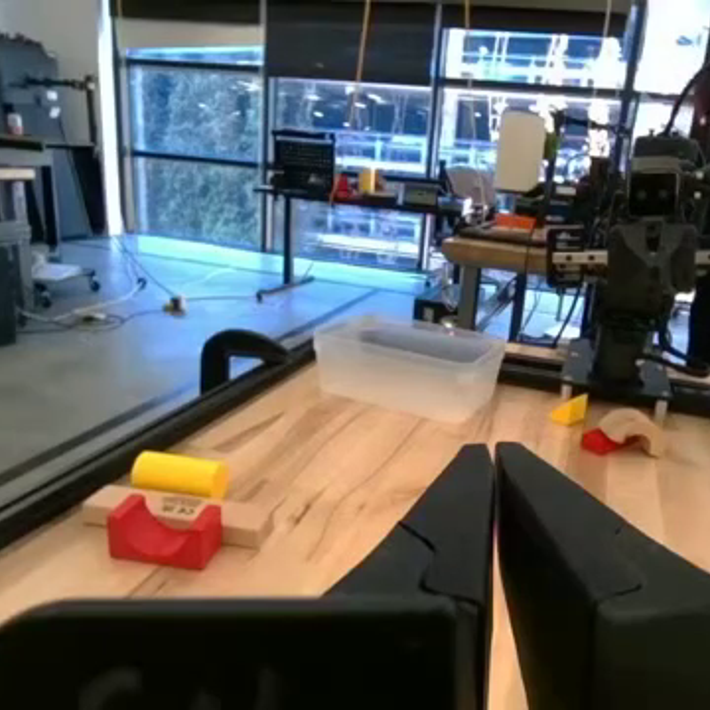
**Question:** Is the yellow cylinder @ 164,472 positioned to the left or right of the gripper in this frame?
(A) left (B) right
**Answer:** (A)

**Question:** From where this photo was taken, how far away is the yellow cylinder @ 164,472?
(A) 17.9 inches (B) 44.7 inches (C) 28.3 inches
**Answer:** (A)

